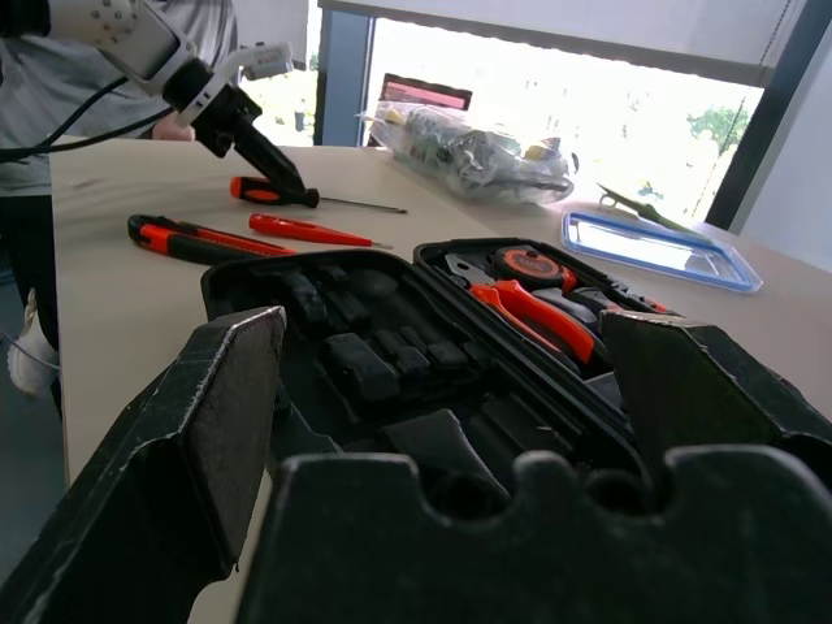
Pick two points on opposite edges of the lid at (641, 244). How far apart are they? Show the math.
Actual span: about 20.1 cm
Edges: (563, 225), (755, 273)
Span in the image = sqrt((755 - 563)^2 + (273 - 225)^2) = 198 px
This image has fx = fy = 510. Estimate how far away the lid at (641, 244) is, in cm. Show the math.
Distance from the camera = focal length * actual span / span in the image = 510 * 20.1 / 198 = 51.8 cm
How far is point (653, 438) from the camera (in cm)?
7.8
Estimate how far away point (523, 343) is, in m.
0.287
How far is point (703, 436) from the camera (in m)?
0.067
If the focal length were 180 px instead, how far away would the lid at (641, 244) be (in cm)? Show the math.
Distance from the camera = focal length * actual span / span in the image = 180 * 20.1 / 198 = 18.3 cm
